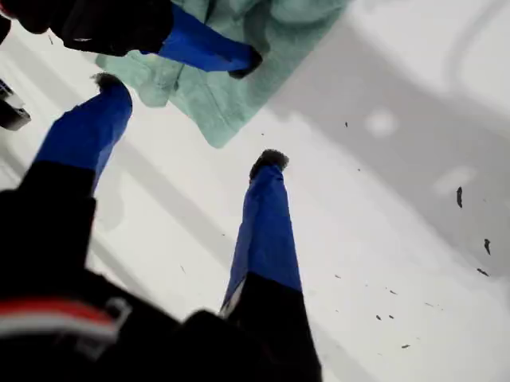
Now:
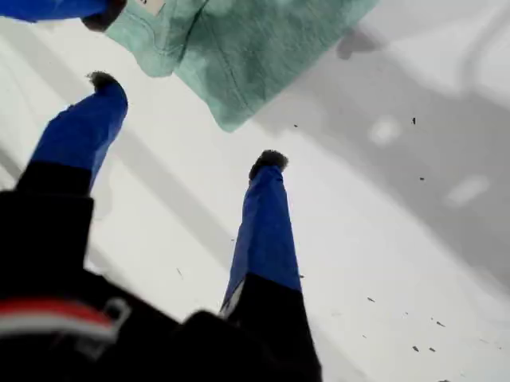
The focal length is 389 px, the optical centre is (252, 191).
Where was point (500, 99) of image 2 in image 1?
[413, 87]
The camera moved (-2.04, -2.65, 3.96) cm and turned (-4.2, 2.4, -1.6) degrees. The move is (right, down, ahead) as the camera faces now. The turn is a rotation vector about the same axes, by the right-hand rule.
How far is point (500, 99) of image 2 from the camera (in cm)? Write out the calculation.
In image 1: (413, 87)
Lens distortion: small
Without the rotation = (413, 87) rotated by (4.2, -2.4, 1.6) degrees = (401, 62)
Disparity in x = 401 − 500 = -99 px
Pixels from centre = 401 − 252 = 149 px
Depth = (focal length × move right − pixels from centre × move ahead) ÷ disparity = (389 × (-2.04) − 149 × 3.96) ÷ (-99) = (-793.56 − 590.04) ÷ (-99) = -1383.6 ÷ (-99) = 14.0 cm
